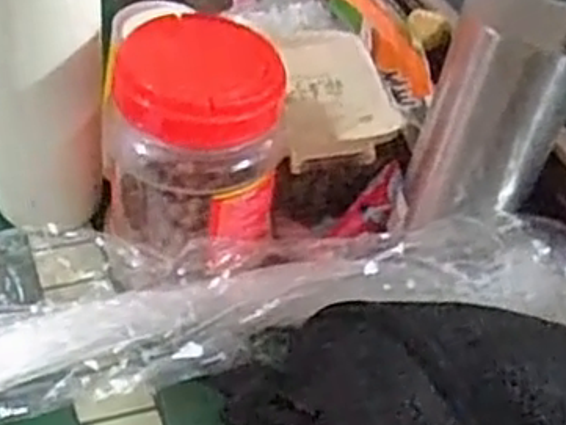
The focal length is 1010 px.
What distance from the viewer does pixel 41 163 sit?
0.548m

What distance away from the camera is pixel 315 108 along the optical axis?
1.990ft

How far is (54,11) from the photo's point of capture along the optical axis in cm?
49.3

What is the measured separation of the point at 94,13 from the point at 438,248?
0.214 m

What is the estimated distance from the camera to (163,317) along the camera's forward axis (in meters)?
0.484

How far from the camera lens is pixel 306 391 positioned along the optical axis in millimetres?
490

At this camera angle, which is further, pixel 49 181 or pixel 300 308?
pixel 49 181

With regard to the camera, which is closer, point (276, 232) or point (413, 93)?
point (413, 93)

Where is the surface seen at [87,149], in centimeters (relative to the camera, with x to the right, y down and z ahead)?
(-10.8, -3.4, 54.8)

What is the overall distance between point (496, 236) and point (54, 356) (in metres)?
0.229

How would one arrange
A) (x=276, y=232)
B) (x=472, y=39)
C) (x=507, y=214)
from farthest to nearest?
(x=276, y=232)
(x=507, y=214)
(x=472, y=39)

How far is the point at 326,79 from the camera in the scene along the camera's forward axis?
0.627m

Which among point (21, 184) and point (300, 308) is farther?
point (21, 184)

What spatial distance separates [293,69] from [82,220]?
170 millimetres

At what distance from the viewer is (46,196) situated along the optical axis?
0.559 m

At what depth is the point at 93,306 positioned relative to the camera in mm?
493

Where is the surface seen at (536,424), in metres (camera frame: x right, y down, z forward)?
(0.102, 0.085, 0.423)

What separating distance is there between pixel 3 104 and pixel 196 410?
0.619 feet

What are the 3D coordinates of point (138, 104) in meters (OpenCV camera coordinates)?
(-0.070, -0.052, 0.482)

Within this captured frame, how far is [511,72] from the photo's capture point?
1.569ft

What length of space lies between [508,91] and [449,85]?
0.093ft

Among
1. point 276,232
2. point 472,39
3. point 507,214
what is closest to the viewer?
point 472,39

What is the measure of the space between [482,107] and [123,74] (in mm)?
175
